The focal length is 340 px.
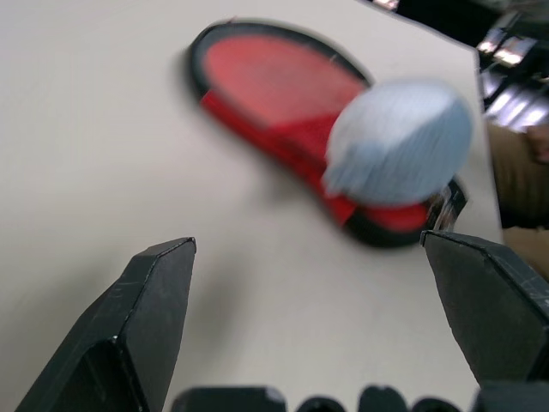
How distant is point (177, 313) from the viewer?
3.39 inches

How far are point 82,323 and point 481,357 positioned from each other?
0.085m

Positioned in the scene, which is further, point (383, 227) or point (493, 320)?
point (383, 227)

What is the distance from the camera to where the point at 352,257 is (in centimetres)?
20.0

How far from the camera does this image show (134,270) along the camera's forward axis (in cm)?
7.3

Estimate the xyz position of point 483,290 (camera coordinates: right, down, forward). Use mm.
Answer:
(47, 19, 75)

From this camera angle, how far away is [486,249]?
0.077 metres

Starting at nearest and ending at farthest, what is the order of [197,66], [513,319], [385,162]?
[513,319] → [385,162] → [197,66]

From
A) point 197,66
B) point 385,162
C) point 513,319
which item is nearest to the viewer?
point 513,319

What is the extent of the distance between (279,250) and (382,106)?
93 mm

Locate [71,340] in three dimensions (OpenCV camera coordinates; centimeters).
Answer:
(-3.6, 2.4, 5.8)

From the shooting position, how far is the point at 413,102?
170 mm

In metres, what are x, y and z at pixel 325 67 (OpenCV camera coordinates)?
(0.048, -0.133, 0.320)

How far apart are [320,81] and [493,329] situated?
0.264 meters

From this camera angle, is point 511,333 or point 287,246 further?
point 287,246

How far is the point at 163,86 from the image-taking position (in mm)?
247

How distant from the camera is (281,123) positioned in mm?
230

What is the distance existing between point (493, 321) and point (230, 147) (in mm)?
187

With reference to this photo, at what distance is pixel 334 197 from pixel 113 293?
0.489 feet

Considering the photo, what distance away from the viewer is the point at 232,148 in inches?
9.01

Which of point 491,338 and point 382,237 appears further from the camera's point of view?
point 382,237

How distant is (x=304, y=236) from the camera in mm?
200

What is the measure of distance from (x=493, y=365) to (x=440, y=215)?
0.503 feet
